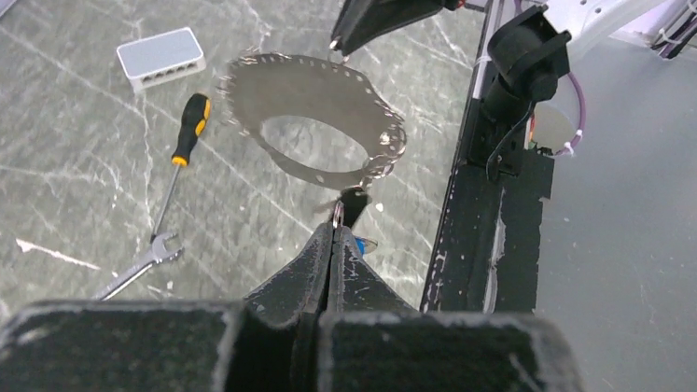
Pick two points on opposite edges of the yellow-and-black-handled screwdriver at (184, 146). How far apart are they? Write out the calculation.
Physical size ≈ 18.6 cm
Opposite edges: (155, 236), (202, 94)
Size in the image = sqrt((202 - 155)^2 + (236 - 94)^2) = 150 px
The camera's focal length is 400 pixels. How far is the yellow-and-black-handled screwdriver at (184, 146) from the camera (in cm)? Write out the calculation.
Distance from the camera = focal length * physical size / size in the image = 400 * 18.6 / 150 = 49.6 cm
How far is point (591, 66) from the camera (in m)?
0.64
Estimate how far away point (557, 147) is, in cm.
54.6
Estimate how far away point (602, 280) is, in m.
0.46
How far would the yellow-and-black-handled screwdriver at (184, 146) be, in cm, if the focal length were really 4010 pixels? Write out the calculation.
Distance from the camera = focal length * physical size / size in the image = 4010 * 18.6 / 150 = 497.2 cm
